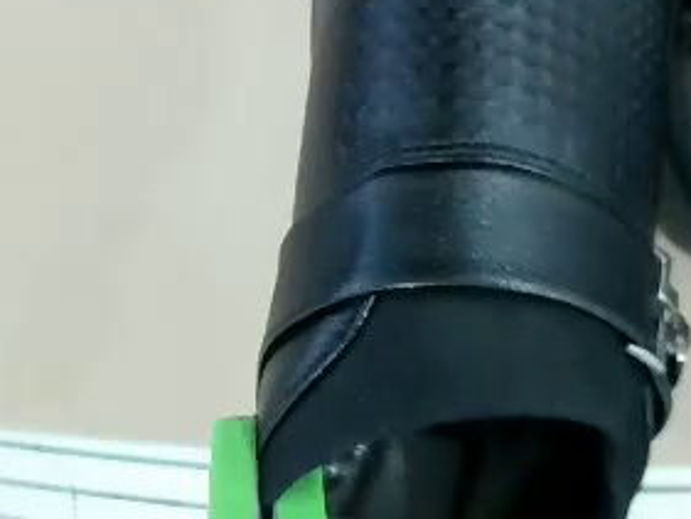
**distance from camera to point (507, 8)? A rough figure will do.**
approx. 146mm

**How far is it from point (426, 333) over to point (217, 306)? A rough figure will do.**
approx. 293mm

**Give an estimate of the distance between point (274, 234) and point (109, 412). A rough figure will do.**
approx. 126mm

